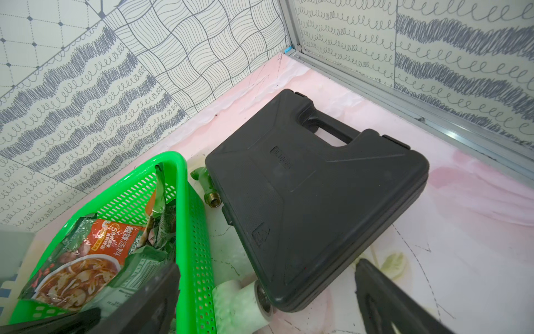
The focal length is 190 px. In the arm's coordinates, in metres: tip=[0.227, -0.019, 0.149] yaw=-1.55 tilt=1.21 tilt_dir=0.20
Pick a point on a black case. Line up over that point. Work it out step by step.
Black case: pixel (303, 188)
Spot straight below the gripper: (310, 296)
Error right in the picture ≈ 0.011 m (as if seen from straight overhead; perspective puts the point's pixel left of the landing spot)
Error up in the picture ≈ 0.089 m
Picture right, in the arm's axes = (cos(yaw), sin(yaw)) = (cos(-1.55), sin(-1.55)) = (0.021, -1.000)
Picture up, in the arm's axes = (-sin(yaw), cos(yaw)) = (1.000, 0.021)
Move = error right × picture right + error up × picture up = 0.011 × (0.021, -1.000) + 0.089 × (1.000, 0.021) = (0.089, -0.009) m
New position = tip + move = (0.227, -0.019) + (0.089, -0.009) = (0.316, -0.028) m
Length of the move = √(0.089² + (-0.009)²) = 0.089 m
Lined up before the move (within 0.02 m)? 0.089 ≥ 0.02, so no
